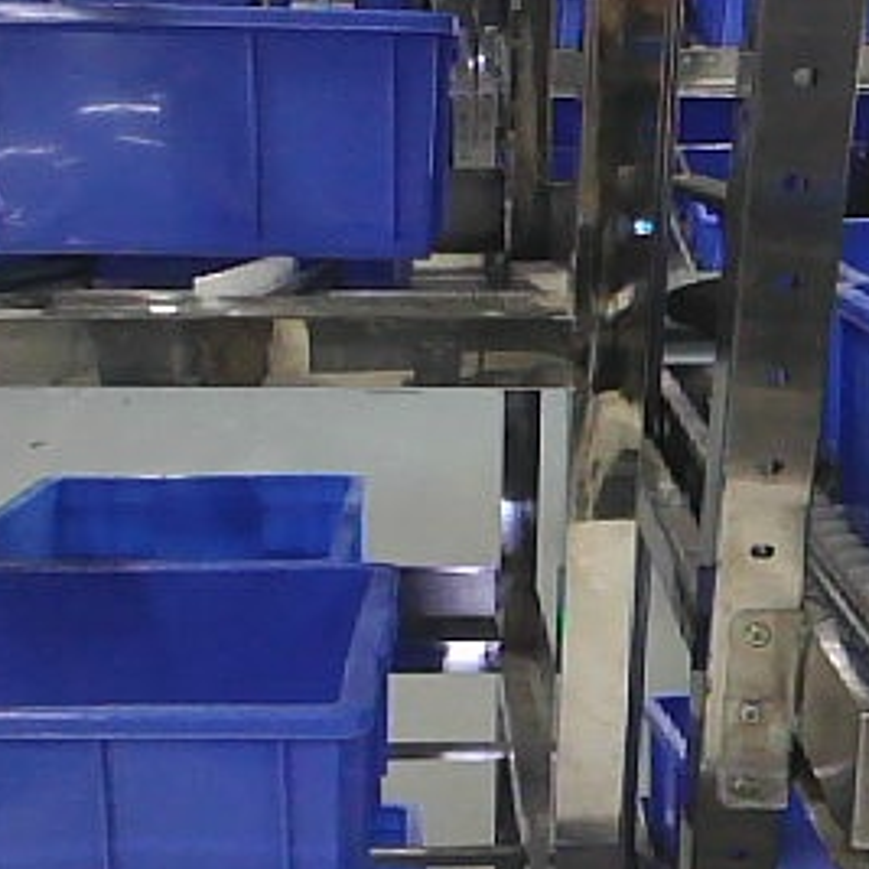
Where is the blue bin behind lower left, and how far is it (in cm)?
(144, 515), 161.5 cm
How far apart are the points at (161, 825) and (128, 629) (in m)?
0.33
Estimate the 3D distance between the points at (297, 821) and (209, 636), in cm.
34.0
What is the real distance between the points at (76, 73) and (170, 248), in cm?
13.7
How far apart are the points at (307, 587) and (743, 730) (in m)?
0.41
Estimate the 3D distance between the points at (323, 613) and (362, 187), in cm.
31.3
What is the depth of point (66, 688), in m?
1.20
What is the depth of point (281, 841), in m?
0.90
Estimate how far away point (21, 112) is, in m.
1.15
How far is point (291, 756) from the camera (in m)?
0.88
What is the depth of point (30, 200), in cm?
116.3
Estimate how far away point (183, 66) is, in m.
1.14
